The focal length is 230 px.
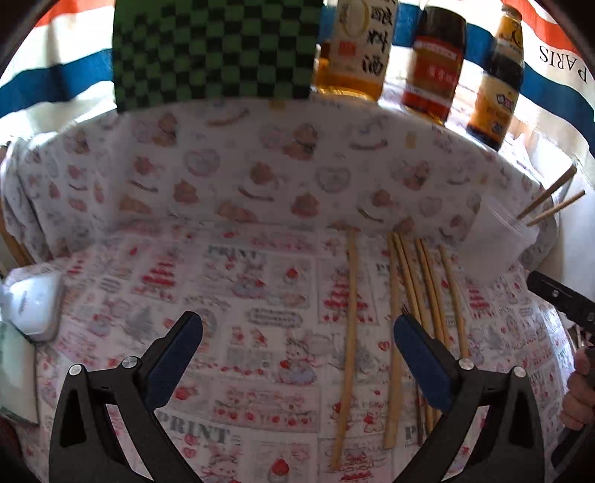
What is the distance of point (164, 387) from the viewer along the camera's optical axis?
0.204 feet

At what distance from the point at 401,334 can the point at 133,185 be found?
0.282 meters

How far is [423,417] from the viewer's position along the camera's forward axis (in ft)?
0.382

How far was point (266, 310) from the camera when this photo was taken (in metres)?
0.180

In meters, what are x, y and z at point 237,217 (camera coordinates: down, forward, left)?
(-0.035, 0.251, 0.066)

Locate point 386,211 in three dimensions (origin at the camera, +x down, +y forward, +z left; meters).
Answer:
(-0.042, 0.251, -0.106)

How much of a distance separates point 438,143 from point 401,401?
24.0 centimetres

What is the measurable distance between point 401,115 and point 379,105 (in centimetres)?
2.4

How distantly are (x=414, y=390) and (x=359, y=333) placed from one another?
0.227 feet

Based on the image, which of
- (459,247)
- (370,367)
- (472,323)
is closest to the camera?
(370,367)

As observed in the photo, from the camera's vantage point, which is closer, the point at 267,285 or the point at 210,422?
the point at 210,422

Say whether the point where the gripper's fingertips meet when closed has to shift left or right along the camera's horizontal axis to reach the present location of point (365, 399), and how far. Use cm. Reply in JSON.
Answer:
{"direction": "right", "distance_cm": 5.0}

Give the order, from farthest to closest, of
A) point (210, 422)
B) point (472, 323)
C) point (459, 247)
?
1. point (459, 247)
2. point (472, 323)
3. point (210, 422)

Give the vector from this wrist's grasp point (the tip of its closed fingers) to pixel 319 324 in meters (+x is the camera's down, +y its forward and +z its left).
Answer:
(0.026, 0.045, -0.019)

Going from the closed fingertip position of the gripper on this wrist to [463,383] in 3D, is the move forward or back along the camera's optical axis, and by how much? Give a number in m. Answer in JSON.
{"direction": "back", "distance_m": 0.080}

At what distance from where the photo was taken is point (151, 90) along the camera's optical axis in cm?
12.3

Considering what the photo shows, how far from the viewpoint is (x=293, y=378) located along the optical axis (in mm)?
141

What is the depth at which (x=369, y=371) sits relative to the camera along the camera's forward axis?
0.148 m

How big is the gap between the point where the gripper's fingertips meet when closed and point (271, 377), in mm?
58

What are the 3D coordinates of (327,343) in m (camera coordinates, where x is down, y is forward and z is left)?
(0.074, 0.164, -0.024)

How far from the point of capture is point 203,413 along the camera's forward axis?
0.370 feet

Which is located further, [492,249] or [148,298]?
[492,249]

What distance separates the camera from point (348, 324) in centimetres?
17.5

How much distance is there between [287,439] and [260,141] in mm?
236

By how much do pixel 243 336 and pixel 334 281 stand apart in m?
0.097

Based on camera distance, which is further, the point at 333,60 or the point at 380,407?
the point at 333,60

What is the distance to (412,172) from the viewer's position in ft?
0.699
